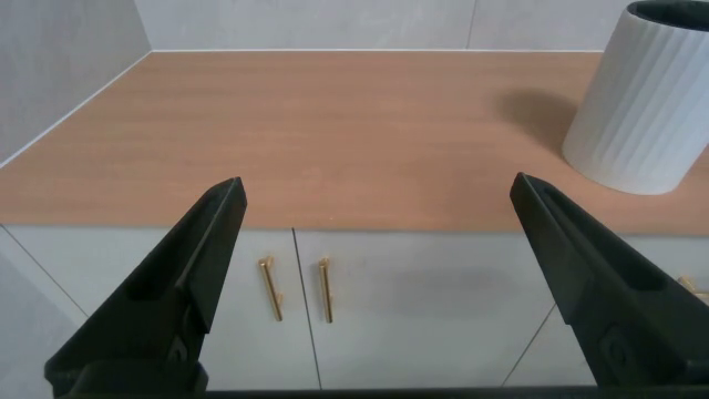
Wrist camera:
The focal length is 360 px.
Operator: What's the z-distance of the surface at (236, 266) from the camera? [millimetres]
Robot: 515 mm
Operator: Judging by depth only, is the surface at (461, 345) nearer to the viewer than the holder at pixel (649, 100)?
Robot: Nope
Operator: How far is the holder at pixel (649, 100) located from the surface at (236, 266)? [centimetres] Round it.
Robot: 55 cm
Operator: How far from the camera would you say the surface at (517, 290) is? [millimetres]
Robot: 547 mm
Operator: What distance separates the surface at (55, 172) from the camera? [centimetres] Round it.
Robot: 51 cm
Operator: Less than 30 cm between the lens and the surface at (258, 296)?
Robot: Nope
